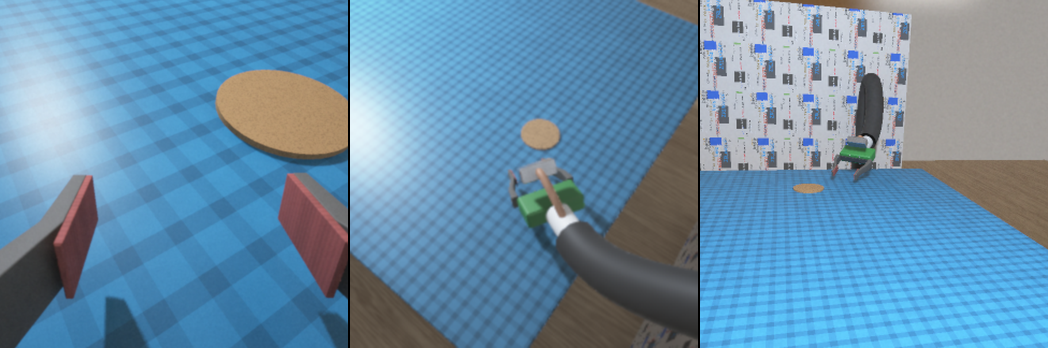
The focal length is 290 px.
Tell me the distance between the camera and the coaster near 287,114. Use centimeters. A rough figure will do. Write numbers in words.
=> Eighteen centimetres.
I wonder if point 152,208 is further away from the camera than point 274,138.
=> No.
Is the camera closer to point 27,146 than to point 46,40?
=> Yes.
